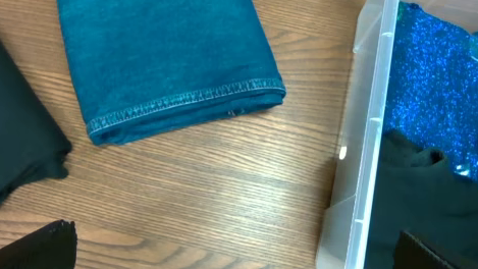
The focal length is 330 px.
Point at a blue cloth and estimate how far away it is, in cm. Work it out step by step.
Location: (174, 67)
Edges: (65, 46), (251, 0)
Size in pixels = √((251 − 65)² + (46 − 0)²) = 192 px
Actual size ≈ 21.3 cm
Distance = focal length × actual size ÷ size in pixels = 330 × 21.3 ÷ 192 = 36.6 cm
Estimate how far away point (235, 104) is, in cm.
35.1
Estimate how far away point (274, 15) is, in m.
0.438
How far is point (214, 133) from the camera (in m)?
0.387
